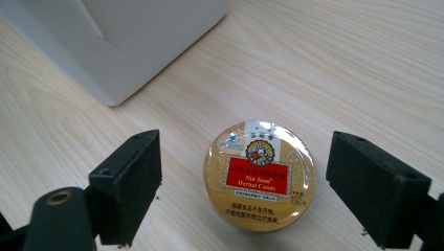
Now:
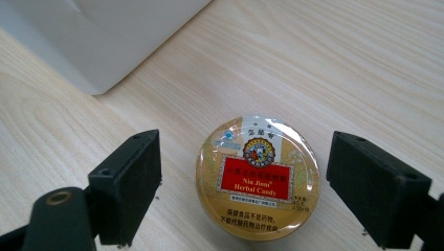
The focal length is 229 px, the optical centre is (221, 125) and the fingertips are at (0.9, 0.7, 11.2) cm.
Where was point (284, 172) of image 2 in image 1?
[283, 170]
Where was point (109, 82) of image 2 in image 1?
[124, 94]
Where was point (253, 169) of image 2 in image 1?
[255, 167]
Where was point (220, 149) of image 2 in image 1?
[225, 149]
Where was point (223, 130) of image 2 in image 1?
[228, 133]
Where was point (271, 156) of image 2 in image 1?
[271, 156]
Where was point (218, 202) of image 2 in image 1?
[223, 196]
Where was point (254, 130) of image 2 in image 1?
[256, 133]
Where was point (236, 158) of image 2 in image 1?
[239, 158]
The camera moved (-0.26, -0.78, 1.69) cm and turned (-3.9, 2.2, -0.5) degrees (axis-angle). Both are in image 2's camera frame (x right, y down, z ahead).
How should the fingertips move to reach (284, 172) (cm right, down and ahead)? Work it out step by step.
Match in image 1: (283, 170)
Lens distortion: small
With the camera's turn undone = (283, 170) rotated by (3.9, -2.2, 0.5) degrees = (273, 154)
Shift in y = 154 − 172 = -18 px
Pixels from centre = 154 − 125 = 29 px
Depth = (focal length × move down − pixels from centre × move ahead) ÷ shift = (229 × (-0.78) − 29 × 1.69) ÷ (-18) = (-178.62 − 49.01) ÷ (-18) = -227.63 ÷ (-18) = 12.6 cm
Right of the camera = (x − centre x) × depth ÷ focal length = (284 − 221) × 12.6 ÷ 229 = 3.5 cm
Down from the camera = (y − centre y) × depth ÷ focal length = (172 − 125) × 12.6 ÷ 229 = 2.6 cm
Offset = (right, down, depth) − fingertips = (3.5, 2.6, 12.6) − (0.9, 0.7, 11.2) = (2.6, 1.9, 1.4) cm
Between the fingers? no
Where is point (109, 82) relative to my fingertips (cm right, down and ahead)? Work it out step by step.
Match in image 1: (124, 94)
Lens distortion: small
With the camera's turn undone = (124, 94) rotated by (3.9, -2.2, 0.5) degrees = (113, 76)
Shift in y = 76 − 82 = -6 px, too small to triangulate
Depth by eye ≈ 16.2 cm
Right of the camera = (x − centre x) × depth ÷ focal length = (109 − 221) × 16.2 ÷ 229 = -7.9 cm
Down from the camera = (y − centre y) × depth ÷ focal length = (82 − 125) × 16.2 ÷ 229 = -3.0 cm
Offset = (right, down, depth) − fingertips = (-7.9, -3.0, 16.2) − (0.9, 0.7, 11.2) = (-8.8, -3.7, 5.0) cm
Between the fingers? no
